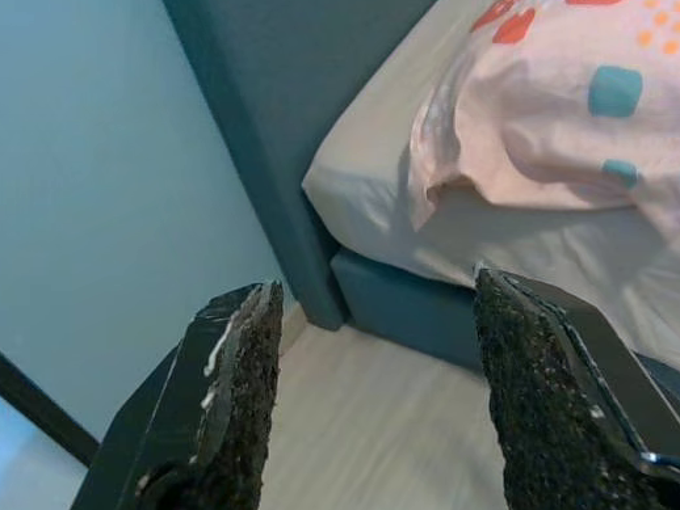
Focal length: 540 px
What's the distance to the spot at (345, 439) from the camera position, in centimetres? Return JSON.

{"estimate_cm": 92}

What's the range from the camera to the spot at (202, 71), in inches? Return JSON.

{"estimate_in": 30}

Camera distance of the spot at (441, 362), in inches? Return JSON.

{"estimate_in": 39}

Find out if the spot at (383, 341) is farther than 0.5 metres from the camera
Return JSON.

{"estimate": true}

